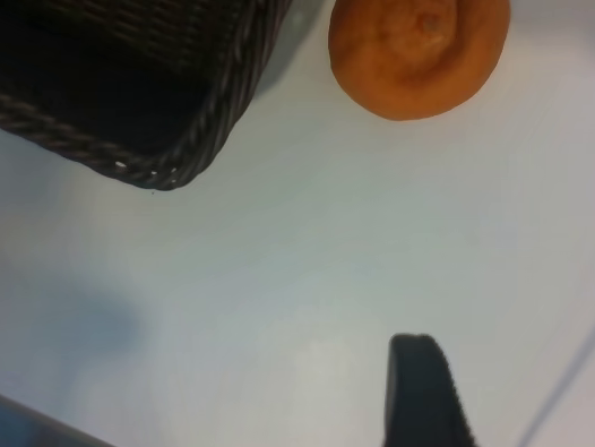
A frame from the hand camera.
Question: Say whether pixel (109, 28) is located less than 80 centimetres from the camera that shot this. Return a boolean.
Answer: true

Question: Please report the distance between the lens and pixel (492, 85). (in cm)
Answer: 32.4

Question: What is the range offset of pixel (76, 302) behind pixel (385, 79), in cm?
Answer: 8.9

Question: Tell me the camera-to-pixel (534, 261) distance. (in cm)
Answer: 33.1

